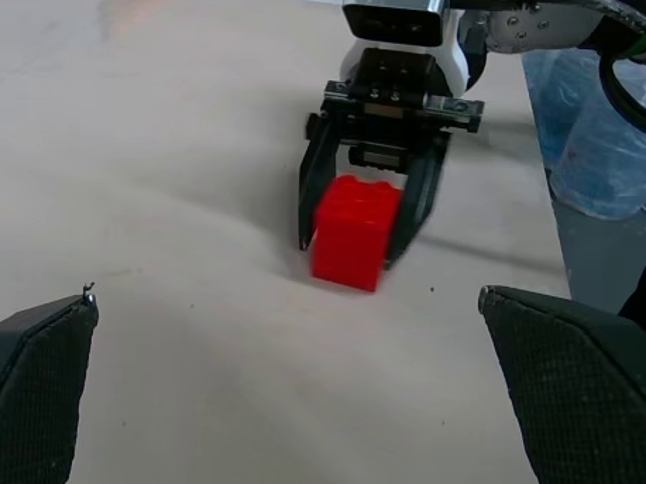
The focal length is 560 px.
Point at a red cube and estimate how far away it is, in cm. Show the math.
Position in the image: (358, 210)
Edge pixels: (337, 283), (365, 182)
Size in pixels = √((365 - 337)² + (283 - 182)²) = 105 px
Actual size ≈ 4.6 cm
Distance = focal length × actual size / size in pixels = 560 × 4.6 / 105 = 24.5 cm
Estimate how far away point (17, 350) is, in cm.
7.4
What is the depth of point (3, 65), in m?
0.46
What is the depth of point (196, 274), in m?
0.26
